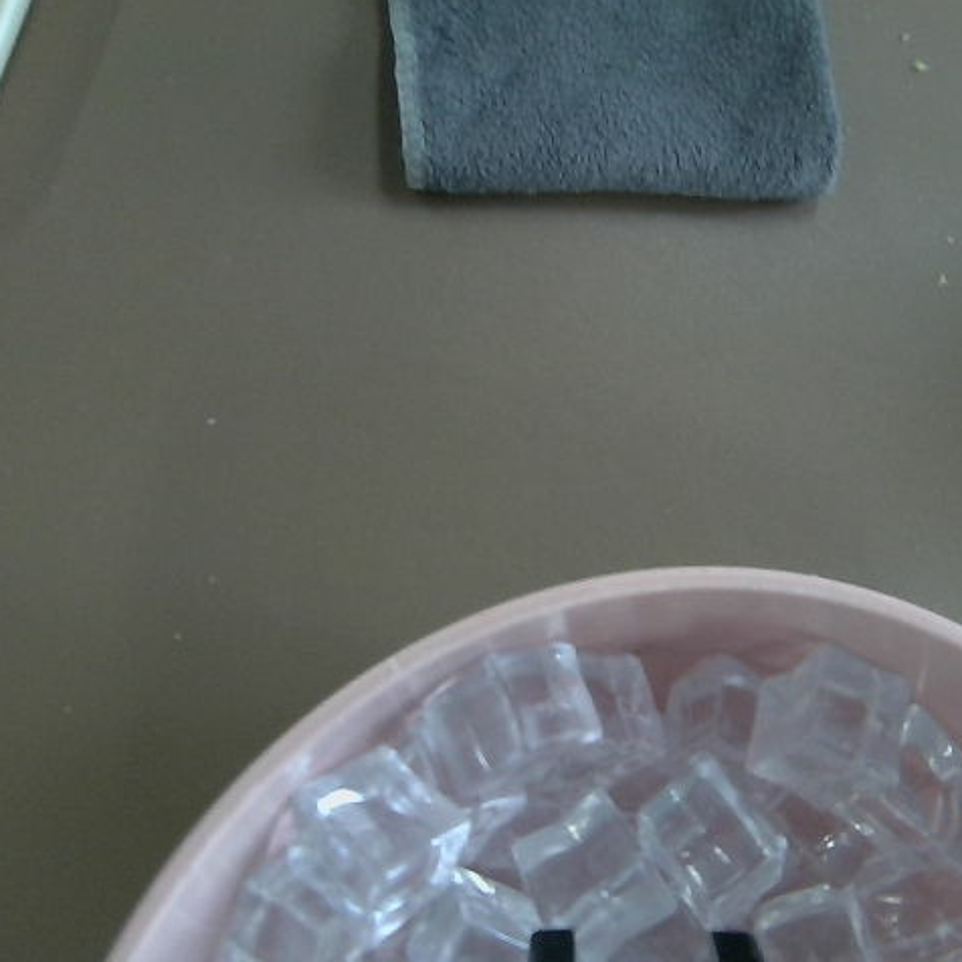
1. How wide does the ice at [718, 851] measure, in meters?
0.022
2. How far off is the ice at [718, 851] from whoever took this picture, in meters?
0.191
